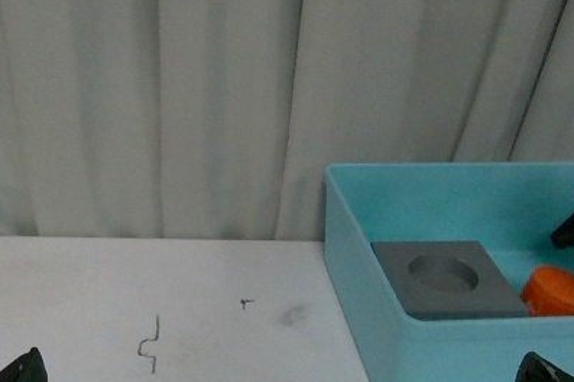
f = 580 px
Find the left/right offset of the orange cylinder relative to the tips of the gripper. Roughly is fine. -> Maybe 0.25 m to the right.
Determine whether the box at (437, 372) is within 0.8 m of the end-effector fingertips. Write 1 for yes and 0 for no. -> 1
Project the fingertip-to-orange cylinder vector onto the approach axis: how long is it? Roughly is fine. -> 0.27 m forward.
